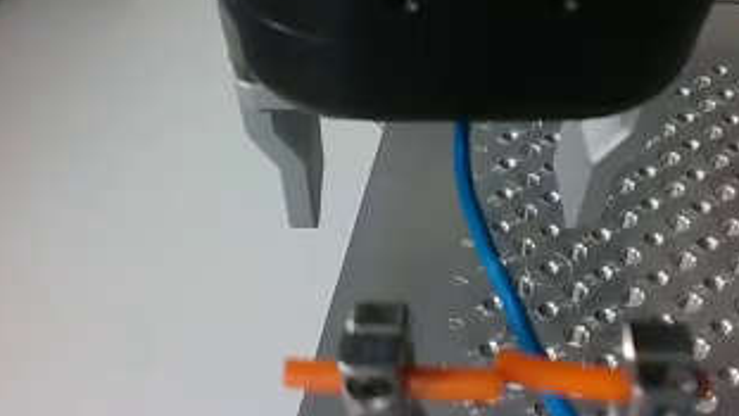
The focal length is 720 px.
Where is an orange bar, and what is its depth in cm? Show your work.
Position in the image: (576, 381)
Endpoints: (495, 365), (630, 390)
Apparent size = √((630 - 495)² + (390 - 365)²) = 137 px
Actual size ≈ 1.3 cm
Distance = focal length × actual size / apparent size = 720 × 1.3 / 137 = 6.8 cm
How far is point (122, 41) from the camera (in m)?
1.777
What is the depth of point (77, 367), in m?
1.061
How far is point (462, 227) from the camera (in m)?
0.303
